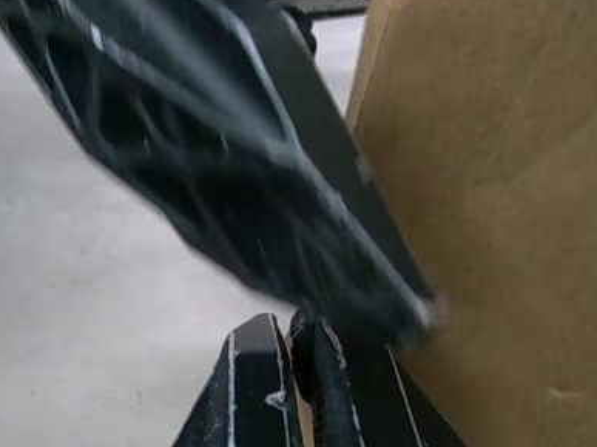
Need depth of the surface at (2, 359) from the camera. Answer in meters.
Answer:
about 0.152 m
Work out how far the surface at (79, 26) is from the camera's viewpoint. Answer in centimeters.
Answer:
about 7.2 cm
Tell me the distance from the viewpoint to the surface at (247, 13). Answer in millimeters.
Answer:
about 69 mm
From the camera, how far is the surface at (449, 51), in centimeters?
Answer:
about 7.4 cm
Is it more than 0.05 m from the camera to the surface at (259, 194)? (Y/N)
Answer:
Y
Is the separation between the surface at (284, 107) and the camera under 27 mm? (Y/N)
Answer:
N
